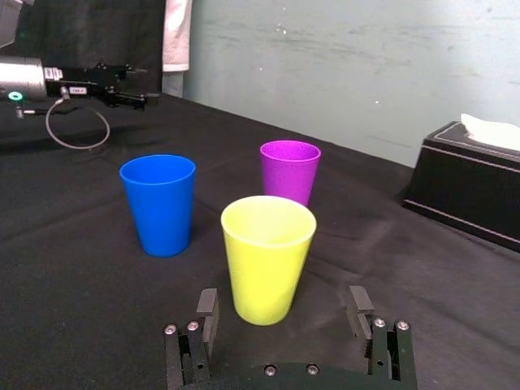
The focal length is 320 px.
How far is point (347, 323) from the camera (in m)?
0.24
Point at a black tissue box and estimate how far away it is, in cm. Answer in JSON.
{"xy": [472, 191], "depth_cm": 35.3}
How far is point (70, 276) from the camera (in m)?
0.27
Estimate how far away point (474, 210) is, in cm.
35.8
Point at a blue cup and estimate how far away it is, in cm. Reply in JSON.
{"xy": [159, 203], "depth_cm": 26.3}
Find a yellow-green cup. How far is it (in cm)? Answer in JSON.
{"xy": [268, 257], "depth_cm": 19.5}
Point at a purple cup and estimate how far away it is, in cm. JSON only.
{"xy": [289, 170], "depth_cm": 31.7}
